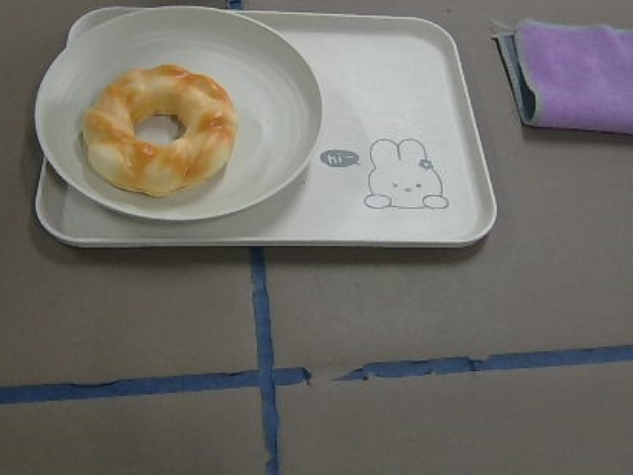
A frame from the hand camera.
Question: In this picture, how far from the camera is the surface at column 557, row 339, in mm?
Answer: approximately 490 millimetres

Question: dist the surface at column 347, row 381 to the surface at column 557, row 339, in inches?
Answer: approximately 5.8 inches

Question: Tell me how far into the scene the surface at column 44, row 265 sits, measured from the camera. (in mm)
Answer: approximately 465 millimetres

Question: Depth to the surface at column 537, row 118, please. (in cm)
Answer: approximately 58.0 centimetres

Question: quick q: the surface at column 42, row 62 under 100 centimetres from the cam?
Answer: yep

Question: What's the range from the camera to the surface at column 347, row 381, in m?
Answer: approximately 0.453 metres

